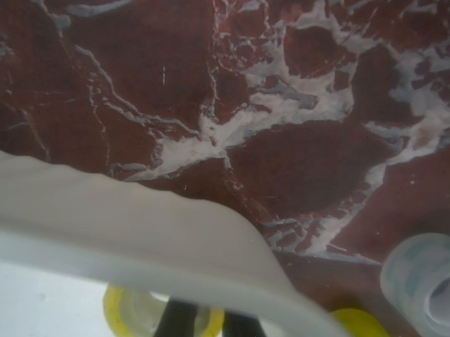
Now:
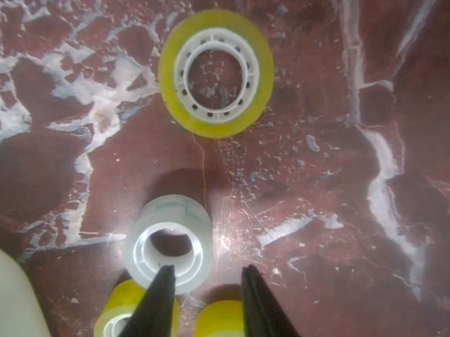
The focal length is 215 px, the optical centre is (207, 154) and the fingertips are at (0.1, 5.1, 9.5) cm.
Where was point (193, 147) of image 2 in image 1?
out of view
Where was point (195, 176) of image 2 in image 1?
out of view
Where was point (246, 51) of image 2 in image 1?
out of view
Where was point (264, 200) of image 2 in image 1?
out of view
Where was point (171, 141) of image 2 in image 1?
out of view
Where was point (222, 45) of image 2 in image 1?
out of view
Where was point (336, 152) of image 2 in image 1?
out of view
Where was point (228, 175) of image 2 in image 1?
out of view
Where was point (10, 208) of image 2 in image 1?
[270, 195]
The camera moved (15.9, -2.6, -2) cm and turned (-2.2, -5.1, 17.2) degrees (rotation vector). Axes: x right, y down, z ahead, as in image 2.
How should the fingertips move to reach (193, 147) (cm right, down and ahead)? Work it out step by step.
Same point in image 1: out of view, so can't triangulate
Depth by eye ~ 11.6 cm
Right of the camera = (x - centre x) * depth / focal length = (193 - 207) * 11.6 / 215 = -0.8 cm
Down from the camera = (y - centre y) * depth / focal length = (147 - 154) * 11.6 / 215 = -0.4 cm
Offset = (right, down, depth) - fingertips = (-0.8, -0.4, 11.6) - (0.1, 5.1, 9.5) = (-0.9, -5.5, 2.1) cm
Would closing now pinch that exact spot? no
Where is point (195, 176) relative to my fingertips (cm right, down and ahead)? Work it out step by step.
Same point in image 1: out of view, so can't triangulate
Depth by eye ~ 12.0 cm
Right of the camera = (x - centre x) * depth / focal length = (195 - 207) * 12.0 / 215 = -0.7 cm
Down from the camera = (y - centre y) * depth / focal length = (176 - 154) * 12.0 / 215 = 1.2 cm
Offset = (right, down, depth) - fingertips = (-0.7, 1.2, 12.0) - (0.1, 5.1, 9.5) = (-0.8, -3.9, 2.5) cm
Would closing now pinch that exact spot? no
